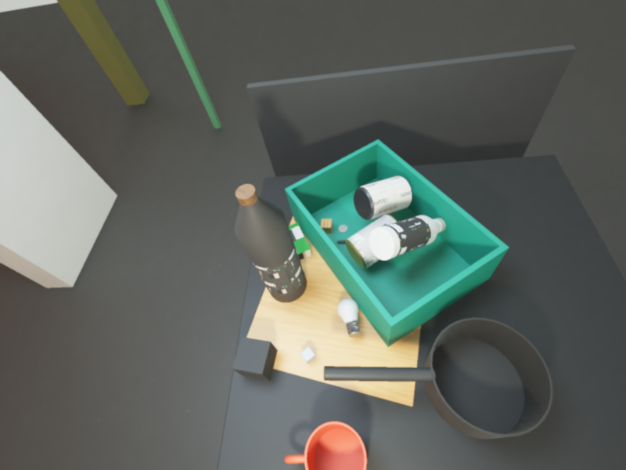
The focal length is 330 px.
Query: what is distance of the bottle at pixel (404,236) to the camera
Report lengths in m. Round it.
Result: 0.60
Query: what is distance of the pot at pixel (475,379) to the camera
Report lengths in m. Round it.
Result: 0.58
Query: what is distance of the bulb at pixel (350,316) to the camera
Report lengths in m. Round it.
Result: 0.64
